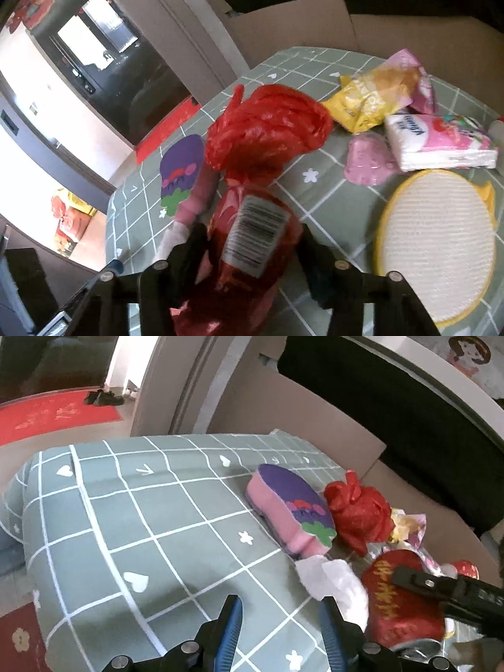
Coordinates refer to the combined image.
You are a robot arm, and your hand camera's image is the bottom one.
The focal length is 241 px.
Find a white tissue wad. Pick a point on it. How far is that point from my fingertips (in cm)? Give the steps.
Where the fingertips would meet: at (278, 599), depth ≈ 13.1 cm
White tissue wad: at (329, 579), depth ≈ 17.6 cm
Forward = object depth - fingertip depth = 17.6 - 13.1 = 4.5 cm
Right of the fingertips ≈ 3.8 cm
Down from the fingertips ≈ -0.4 cm
Distance = sqrt(forward^2 + right^2 + down^2) = sqrt(4.5^2 + 3.8^2 + (-0.4)^2) = 5.9 cm
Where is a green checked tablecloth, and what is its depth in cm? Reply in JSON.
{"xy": [141, 524], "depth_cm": 14.5}
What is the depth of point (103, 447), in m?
0.163
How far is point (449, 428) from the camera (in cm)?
35.0
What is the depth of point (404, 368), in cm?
36.6
